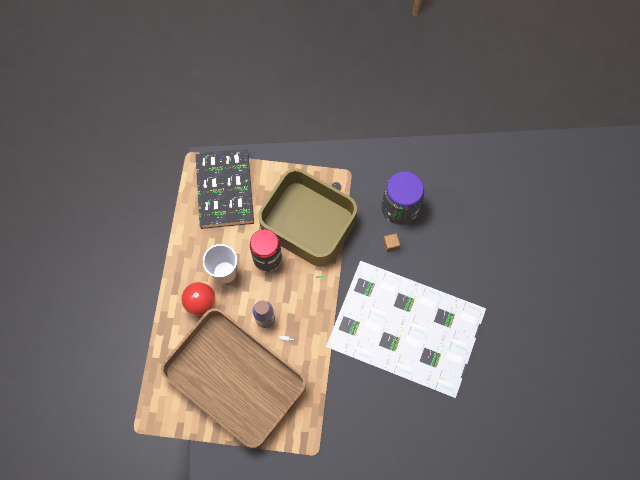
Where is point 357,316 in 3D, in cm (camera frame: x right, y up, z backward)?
(8.3, -16.8, -171.7)

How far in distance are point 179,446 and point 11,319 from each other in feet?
2.186

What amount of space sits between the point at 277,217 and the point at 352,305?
0.266 metres

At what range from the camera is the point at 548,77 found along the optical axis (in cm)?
270.3

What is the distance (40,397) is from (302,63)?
1.390 metres

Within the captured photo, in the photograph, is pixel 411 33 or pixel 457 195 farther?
pixel 411 33

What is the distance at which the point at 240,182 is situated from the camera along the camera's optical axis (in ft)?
5.871

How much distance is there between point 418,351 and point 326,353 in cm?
20.0

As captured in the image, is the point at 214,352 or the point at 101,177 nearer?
the point at 214,352

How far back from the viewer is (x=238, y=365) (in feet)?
5.511

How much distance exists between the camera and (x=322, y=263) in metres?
1.731

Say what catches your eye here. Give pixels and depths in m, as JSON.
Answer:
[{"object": "cup", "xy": [221, 263], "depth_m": 1.750}]

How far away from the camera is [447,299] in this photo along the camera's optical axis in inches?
68.09

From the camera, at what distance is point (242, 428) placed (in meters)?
1.639

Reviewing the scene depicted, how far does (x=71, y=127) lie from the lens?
263.8 centimetres

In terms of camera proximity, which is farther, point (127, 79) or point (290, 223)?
point (127, 79)

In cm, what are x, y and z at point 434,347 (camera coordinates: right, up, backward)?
(24.9, -23.4, -169.6)

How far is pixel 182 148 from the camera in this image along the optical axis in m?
2.615
